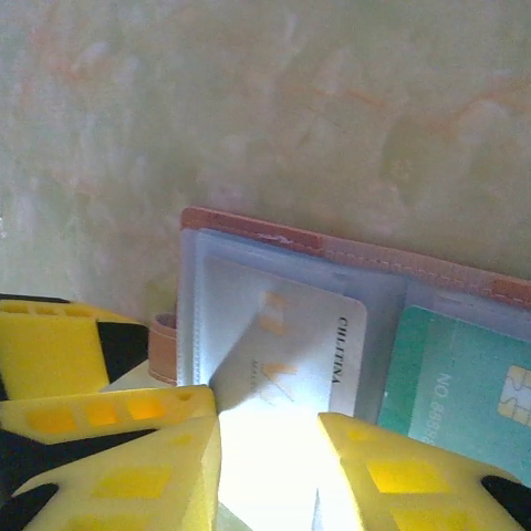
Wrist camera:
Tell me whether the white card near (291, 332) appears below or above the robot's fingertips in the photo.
above
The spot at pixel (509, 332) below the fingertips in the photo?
no
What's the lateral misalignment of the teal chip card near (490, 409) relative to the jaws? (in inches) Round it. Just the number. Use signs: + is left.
-2
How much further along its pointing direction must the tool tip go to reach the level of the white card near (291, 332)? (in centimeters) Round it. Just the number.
3
